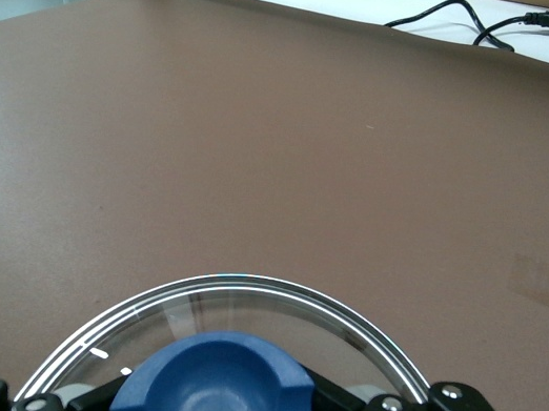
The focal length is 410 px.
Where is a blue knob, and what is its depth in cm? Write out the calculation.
Location: (211, 390)
Opposite edges: (120, 389), (313, 389)
Span in pixels = 313 − 120 = 193 px
Physical span ≈ 5.4 cm
Depth = focal length × physical span ÷ span in pixels = 410 × 5.4 ÷ 193 = 11.5 cm
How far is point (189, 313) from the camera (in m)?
0.199
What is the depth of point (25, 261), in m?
0.234
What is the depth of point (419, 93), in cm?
36.1
